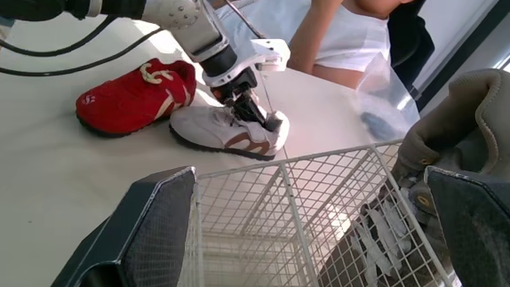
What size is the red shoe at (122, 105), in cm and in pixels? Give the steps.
True size ≈ 15.6 cm
Edge pixels: (84, 125), (194, 71)
Apparent size = sqrt((194 - 84)^2 + (125 - 71)^2) = 123 px
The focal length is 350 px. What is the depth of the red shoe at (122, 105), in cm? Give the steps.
Distance from the camera = focal length * true size / apparent size = 350 * 15.6 / 123 = 44.4 cm
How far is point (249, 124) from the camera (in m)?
0.456
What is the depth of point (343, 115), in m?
0.719
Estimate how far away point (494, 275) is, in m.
0.071
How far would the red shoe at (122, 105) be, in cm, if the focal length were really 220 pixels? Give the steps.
Distance from the camera = focal length * true size / apparent size = 220 * 15.6 / 123 = 27.9 cm
